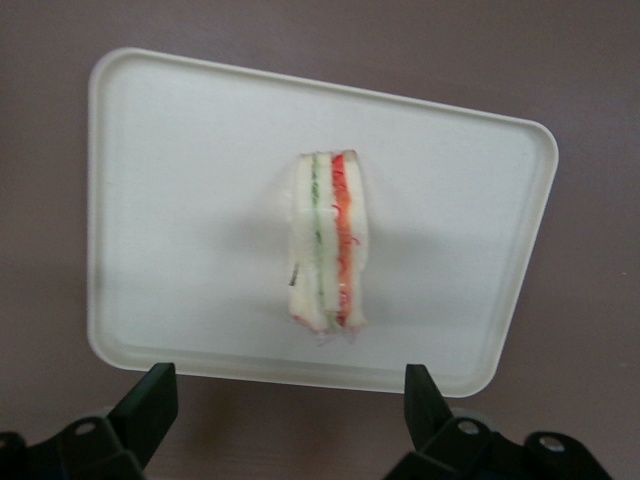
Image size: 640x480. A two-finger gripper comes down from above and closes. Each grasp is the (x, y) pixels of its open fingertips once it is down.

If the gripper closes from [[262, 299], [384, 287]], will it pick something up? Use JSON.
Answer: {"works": true}

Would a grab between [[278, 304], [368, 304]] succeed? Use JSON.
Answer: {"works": true}

